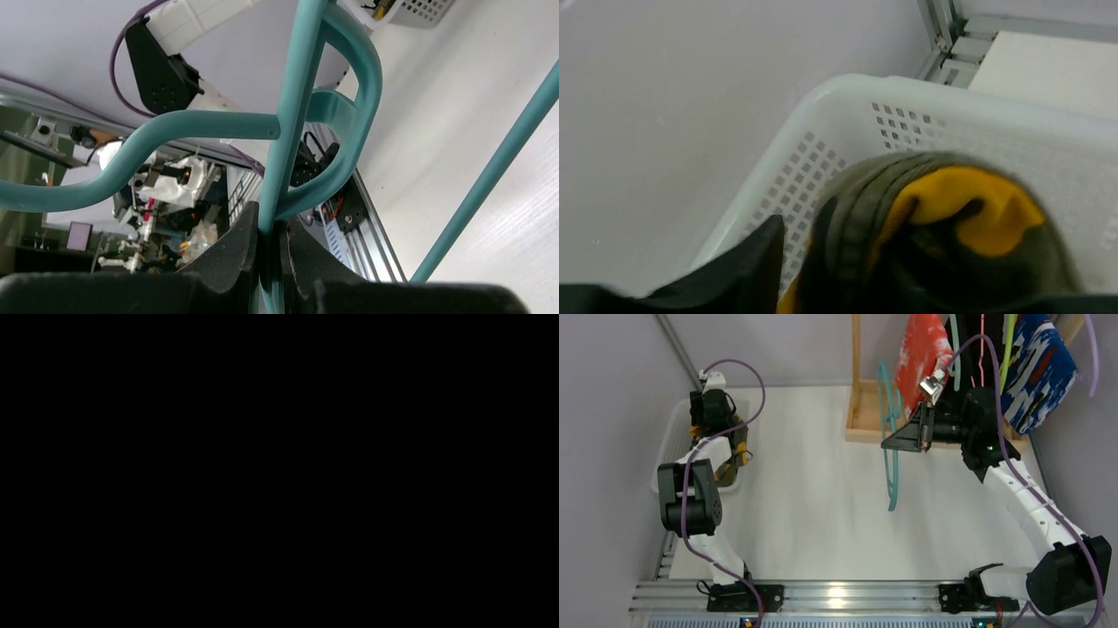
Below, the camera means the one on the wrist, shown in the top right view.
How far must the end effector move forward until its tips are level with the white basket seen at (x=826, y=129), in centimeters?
13.6 cm
